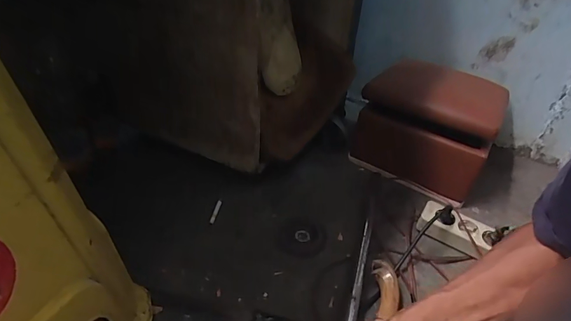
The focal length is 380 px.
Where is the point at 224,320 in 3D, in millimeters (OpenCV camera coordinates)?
(-92, 241, 576)

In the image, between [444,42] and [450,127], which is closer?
[450,127]

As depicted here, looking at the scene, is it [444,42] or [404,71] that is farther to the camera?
[444,42]

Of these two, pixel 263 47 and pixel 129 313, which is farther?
pixel 263 47

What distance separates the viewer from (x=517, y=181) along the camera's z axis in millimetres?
955

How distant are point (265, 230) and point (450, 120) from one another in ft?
1.45

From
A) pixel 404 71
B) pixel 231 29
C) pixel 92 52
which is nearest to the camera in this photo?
pixel 231 29

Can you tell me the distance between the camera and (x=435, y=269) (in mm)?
702

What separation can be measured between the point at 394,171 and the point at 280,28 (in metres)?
0.39

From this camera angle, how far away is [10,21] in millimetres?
590

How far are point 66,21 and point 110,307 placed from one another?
45.8 centimetres

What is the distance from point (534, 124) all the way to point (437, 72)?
1.043 feet

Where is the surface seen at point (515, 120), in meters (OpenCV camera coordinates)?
(0.604, -0.104, 1.002)

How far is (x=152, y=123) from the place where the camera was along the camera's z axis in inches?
30.44

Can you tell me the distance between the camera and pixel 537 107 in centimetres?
96.1

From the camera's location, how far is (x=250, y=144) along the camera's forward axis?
0.71 m

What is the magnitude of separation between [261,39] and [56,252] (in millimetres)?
460

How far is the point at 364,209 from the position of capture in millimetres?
782

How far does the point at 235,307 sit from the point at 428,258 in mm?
364

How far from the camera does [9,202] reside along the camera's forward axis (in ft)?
1.08

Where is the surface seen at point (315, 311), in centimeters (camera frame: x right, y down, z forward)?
(4.6, 23.7, 59.8)

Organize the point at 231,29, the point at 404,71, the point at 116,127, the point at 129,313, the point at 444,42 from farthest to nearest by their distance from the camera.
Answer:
the point at 444,42
the point at 404,71
the point at 116,127
the point at 231,29
the point at 129,313

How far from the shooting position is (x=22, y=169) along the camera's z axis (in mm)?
336
